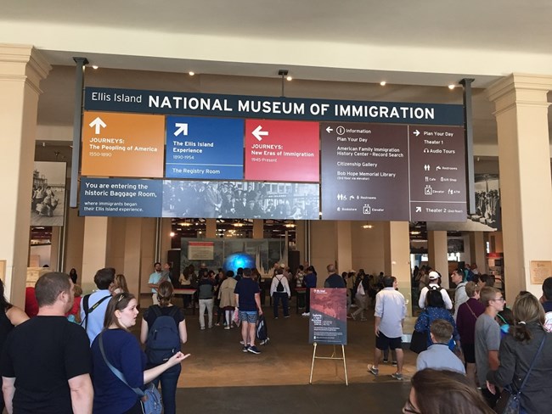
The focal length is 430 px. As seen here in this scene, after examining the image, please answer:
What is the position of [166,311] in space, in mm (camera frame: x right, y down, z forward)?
(-920, 877, 3611)

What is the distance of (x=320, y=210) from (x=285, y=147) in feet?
2.41

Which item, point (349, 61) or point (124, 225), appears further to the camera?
point (124, 225)

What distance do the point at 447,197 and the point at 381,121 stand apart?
3.39 feet

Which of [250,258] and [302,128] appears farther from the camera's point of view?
[250,258]

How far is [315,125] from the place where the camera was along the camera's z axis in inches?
174

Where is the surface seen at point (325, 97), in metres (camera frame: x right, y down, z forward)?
(0.76, -1.68, 6.61)

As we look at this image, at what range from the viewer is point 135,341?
2.39 metres

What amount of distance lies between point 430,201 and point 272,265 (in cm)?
1467

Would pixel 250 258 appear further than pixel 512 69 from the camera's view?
Yes

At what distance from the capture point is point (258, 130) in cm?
434

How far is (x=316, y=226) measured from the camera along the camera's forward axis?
18922mm

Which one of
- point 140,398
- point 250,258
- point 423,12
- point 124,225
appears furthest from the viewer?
point 250,258

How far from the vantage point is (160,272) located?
32.4 feet

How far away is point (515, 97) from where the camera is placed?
4602mm

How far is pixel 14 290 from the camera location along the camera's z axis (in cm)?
393

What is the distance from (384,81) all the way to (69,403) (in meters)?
4.24

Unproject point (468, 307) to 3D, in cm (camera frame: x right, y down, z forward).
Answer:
(208, 109, 466)

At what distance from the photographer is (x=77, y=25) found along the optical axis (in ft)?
13.4

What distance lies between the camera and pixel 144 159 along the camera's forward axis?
416cm

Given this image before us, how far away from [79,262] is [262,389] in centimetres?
1315

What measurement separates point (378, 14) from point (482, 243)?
20290 mm

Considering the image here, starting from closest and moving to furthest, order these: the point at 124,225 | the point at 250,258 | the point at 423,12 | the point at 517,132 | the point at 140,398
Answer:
the point at 140,398 < the point at 423,12 < the point at 517,132 < the point at 124,225 < the point at 250,258
